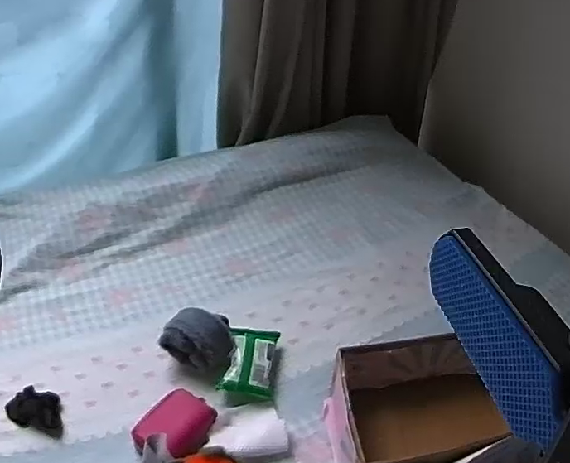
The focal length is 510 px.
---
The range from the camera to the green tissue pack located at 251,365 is 693 millimeters.
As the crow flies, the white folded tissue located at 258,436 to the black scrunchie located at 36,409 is 283 millimeters.
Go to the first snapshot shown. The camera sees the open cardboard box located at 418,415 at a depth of 669 millimeters.
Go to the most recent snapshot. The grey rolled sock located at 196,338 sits 678 millimeters from the camera.
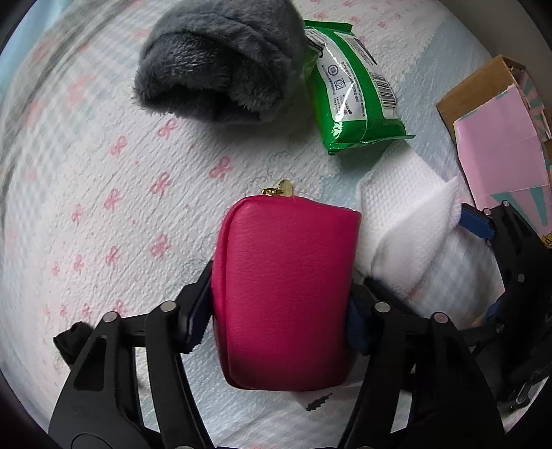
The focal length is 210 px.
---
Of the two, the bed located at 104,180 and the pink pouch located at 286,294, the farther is the bed.
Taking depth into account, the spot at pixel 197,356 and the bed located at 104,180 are 124 millimeters apart.
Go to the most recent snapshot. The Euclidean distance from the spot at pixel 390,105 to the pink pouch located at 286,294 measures 114 millimeters.
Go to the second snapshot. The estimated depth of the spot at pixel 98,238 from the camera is 99 millimeters.
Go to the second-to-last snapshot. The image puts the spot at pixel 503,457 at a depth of 574 millimeters.
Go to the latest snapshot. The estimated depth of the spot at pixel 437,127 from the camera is 135 millimeters.
